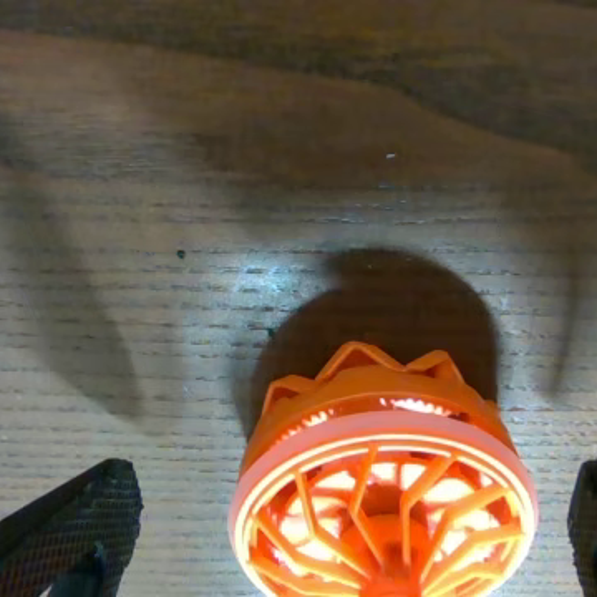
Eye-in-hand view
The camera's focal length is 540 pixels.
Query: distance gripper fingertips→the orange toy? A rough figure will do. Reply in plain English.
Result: Measured at the fingertips, my distance to the orange toy is 16mm.
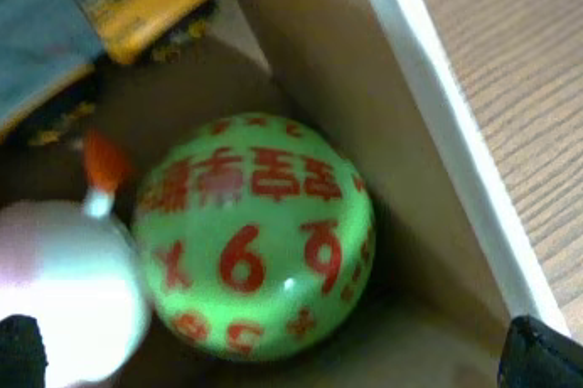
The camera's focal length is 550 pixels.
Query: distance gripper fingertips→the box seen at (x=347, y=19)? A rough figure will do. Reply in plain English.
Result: Measured at the fingertips, my distance to the box is 65mm.
